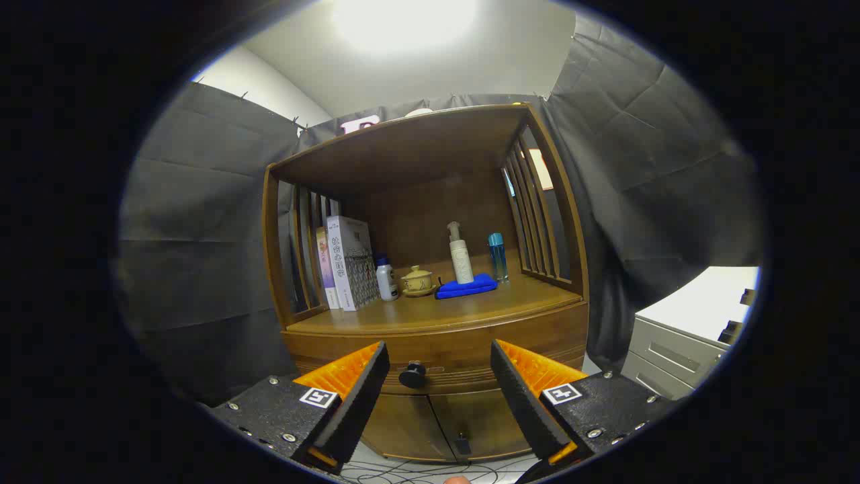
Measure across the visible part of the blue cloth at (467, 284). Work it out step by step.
Actual size ≈ 12.8 cm
Edge pixels: (438, 290), (494, 280)
Size in the image = √((494 − 438)² + (290 − 280)²) = 57 px
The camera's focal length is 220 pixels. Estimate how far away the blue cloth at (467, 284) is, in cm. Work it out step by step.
Distance from the camera = focal length × actual size / size in the image = 220 × 12.8 / 57 = 49.4 cm
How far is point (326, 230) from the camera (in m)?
0.50
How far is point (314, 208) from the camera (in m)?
0.52
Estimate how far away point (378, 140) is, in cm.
35.5
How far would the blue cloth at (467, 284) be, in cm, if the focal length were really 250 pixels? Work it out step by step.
Distance from the camera = focal length × actual size / size in the image = 250 × 12.8 / 57 = 56.1 cm
